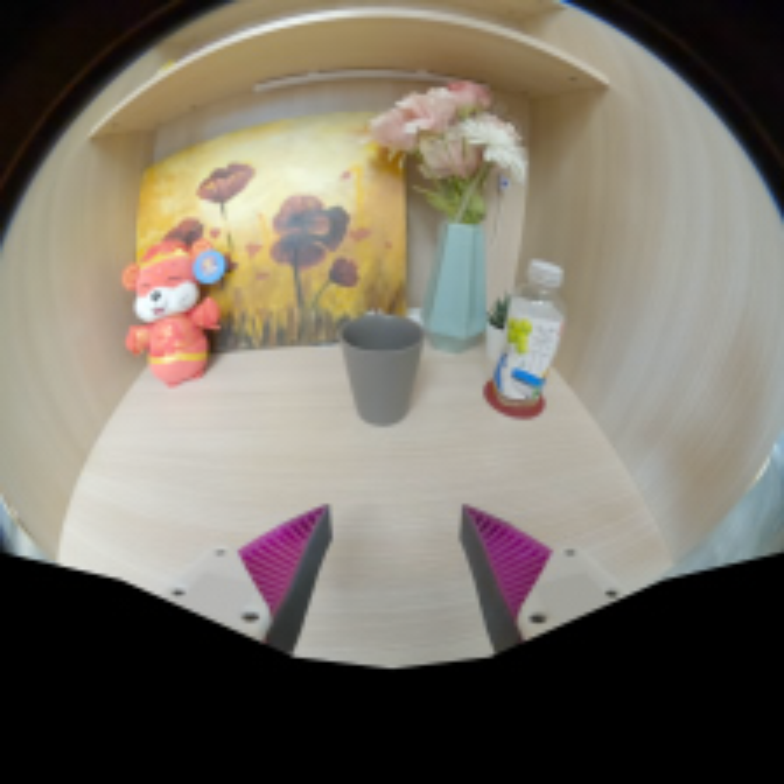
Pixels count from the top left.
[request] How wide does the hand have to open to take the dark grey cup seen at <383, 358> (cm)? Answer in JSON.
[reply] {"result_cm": 6.6}
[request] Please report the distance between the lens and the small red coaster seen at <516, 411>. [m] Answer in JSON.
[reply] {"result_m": 0.365}
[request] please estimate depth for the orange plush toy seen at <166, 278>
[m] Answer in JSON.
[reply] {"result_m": 0.323}
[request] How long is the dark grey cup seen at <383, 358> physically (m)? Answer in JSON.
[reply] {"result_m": 0.122}
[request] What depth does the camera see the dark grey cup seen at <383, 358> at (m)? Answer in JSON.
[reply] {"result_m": 0.279}
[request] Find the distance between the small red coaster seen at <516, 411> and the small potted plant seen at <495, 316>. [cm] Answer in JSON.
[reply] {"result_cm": 15.8}
